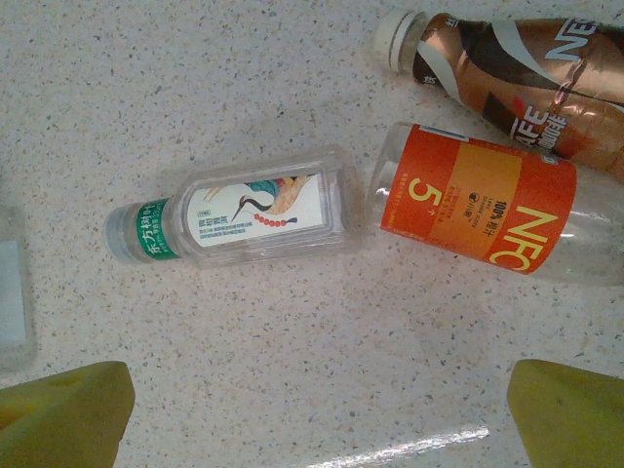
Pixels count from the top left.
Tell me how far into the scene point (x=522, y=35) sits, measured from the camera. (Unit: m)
0.172 meters
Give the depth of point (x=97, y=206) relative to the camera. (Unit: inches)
11.9 inches
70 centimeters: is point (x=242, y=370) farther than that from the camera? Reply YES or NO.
NO
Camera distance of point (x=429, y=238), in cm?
18.7 centimeters
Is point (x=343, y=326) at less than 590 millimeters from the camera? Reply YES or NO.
YES
